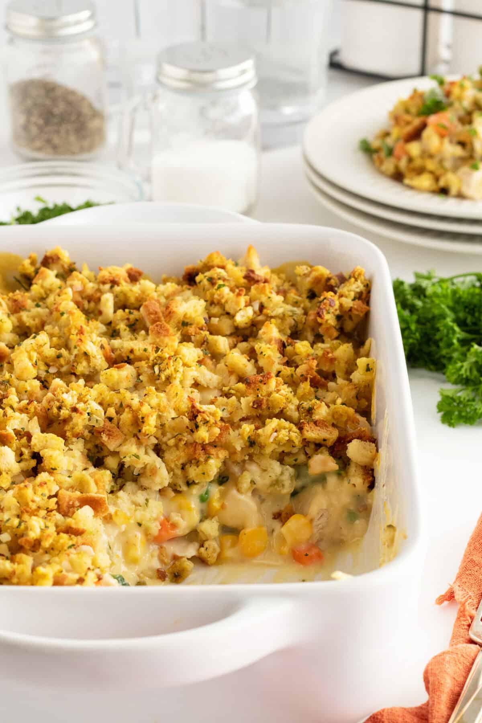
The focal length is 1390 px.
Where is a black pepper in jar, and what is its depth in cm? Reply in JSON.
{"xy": [54, 119], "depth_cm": 79.3}
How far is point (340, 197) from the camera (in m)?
0.693
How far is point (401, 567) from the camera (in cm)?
42.9
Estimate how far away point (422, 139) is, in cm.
70.6
